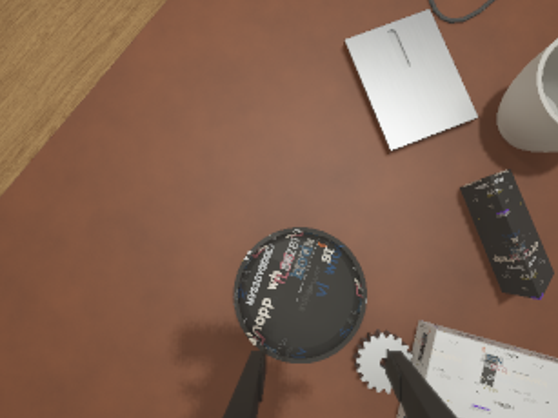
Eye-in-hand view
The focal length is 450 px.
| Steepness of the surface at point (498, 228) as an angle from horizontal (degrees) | 89 |
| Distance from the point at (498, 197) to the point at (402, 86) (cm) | 14.5 |
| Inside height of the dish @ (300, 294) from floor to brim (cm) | 1.6 |
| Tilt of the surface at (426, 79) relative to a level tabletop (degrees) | 0 |
